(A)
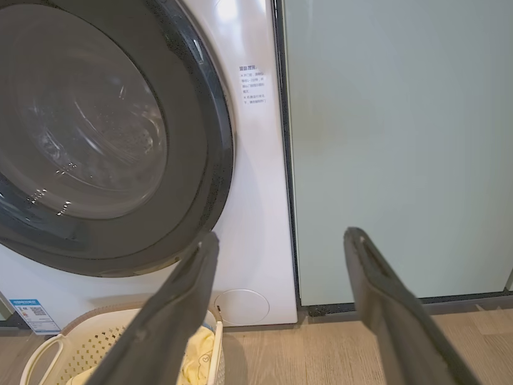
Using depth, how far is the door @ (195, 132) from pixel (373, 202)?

11.6 inches

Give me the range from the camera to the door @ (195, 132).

16.2 inches

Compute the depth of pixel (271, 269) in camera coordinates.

22.3 inches

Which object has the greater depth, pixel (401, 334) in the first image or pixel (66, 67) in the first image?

pixel (66, 67) in the first image

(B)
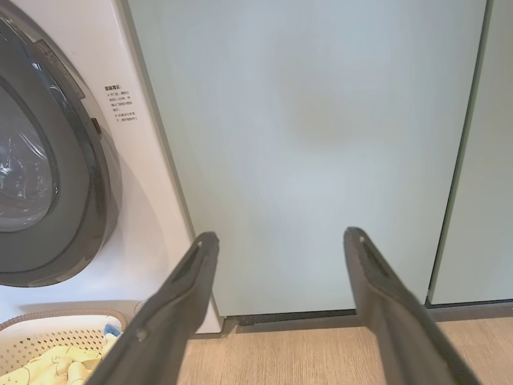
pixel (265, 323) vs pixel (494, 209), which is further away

pixel (265, 323)

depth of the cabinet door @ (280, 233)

20.2 inches

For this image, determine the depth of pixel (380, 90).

15.3 inches

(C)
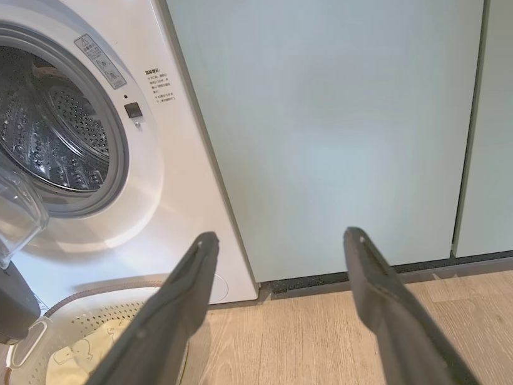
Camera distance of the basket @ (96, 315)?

27.8 inches

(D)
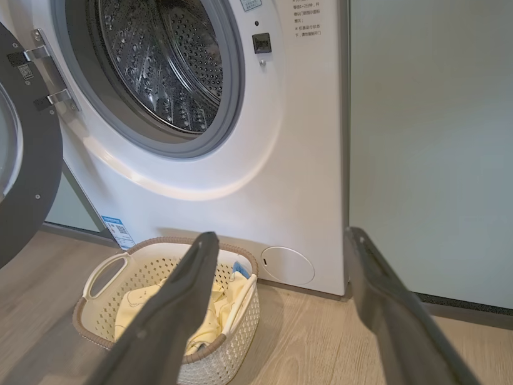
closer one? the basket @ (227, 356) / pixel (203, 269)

pixel (203, 269)

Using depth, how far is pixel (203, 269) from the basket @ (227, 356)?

17.0 inches

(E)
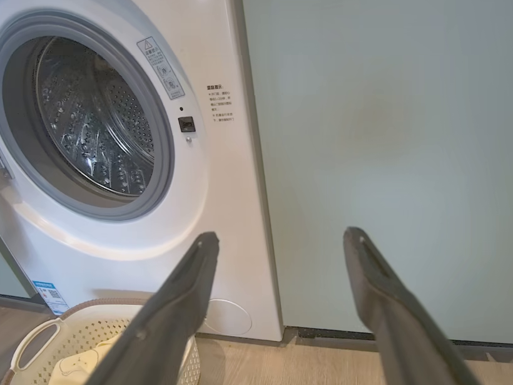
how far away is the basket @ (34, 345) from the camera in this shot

22.4 inches

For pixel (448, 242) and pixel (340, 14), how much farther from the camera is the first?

3.7 inches

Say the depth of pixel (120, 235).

24.3 inches

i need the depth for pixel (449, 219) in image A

19.5 inches

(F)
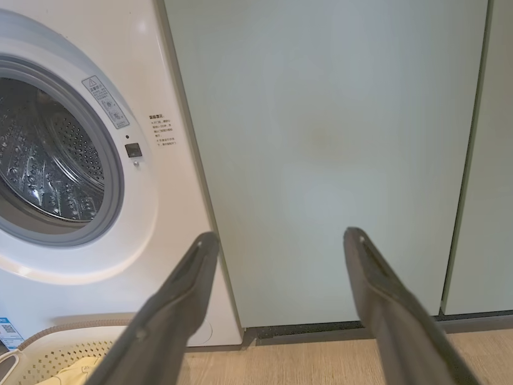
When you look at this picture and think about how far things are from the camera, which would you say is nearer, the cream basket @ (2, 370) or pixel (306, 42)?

pixel (306, 42)

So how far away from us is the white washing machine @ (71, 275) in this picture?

25.7 inches

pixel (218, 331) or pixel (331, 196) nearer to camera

pixel (331, 196)

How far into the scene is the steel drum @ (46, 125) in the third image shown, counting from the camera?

22.6 inches

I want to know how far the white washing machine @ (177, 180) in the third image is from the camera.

21.9 inches

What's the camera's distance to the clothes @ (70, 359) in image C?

23.8 inches

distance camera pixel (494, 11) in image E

11.5 inches

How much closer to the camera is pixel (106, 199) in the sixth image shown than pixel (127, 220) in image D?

7.1 inches

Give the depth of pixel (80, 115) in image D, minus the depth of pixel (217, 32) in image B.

9.2 inches

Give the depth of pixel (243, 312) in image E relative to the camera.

24.1 inches

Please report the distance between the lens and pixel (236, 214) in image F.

21.0 inches

